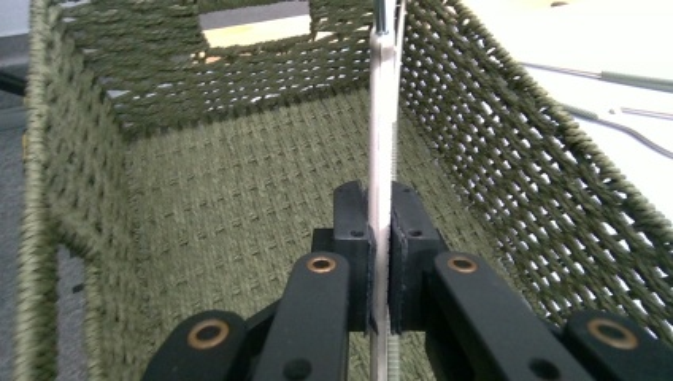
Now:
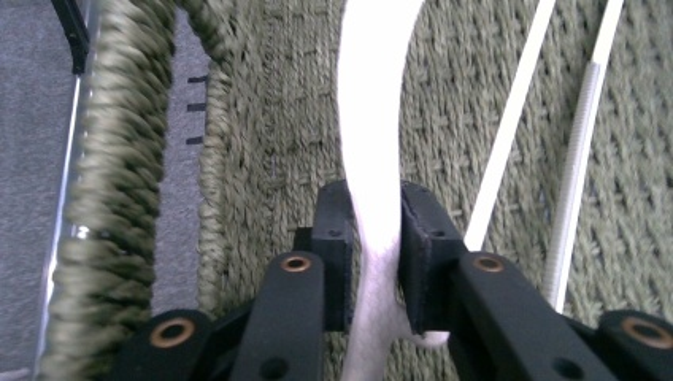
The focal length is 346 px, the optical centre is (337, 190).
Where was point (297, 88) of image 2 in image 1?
[161, 244]
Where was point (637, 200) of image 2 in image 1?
hidden
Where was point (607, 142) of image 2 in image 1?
hidden
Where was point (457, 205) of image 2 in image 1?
hidden
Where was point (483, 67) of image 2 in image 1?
[292, 201]
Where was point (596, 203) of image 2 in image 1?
hidden
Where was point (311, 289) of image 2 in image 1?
on the gripper
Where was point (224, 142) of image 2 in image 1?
[99, 311]
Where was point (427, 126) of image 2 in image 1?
[261, 250]
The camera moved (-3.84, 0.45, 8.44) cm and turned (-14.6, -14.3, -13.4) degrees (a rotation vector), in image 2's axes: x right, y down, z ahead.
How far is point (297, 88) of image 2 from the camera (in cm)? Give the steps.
Match in image 1: (161, 244)
Lens distortion: small
With the camera's turn undone = (161, 244) rotated by (14.6, 14.3, 13.4) degrees = (261, 126)
Shift in y = 126 - 88 = 38 px
Pixels from centre = 126 - 190 = -64 px
Depth = (focal length × move down - pixels from centre × move ahead) / shift = (346 × 0.45 - (-64) × 8.44) / 38 = (155.7 - (-540.16)) / 38 = 695.86 / 38 = 18.3 cm
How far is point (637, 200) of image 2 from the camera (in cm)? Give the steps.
Match in image 1: hidden, so can't triangulate
Depth ≈ 16.1 cm
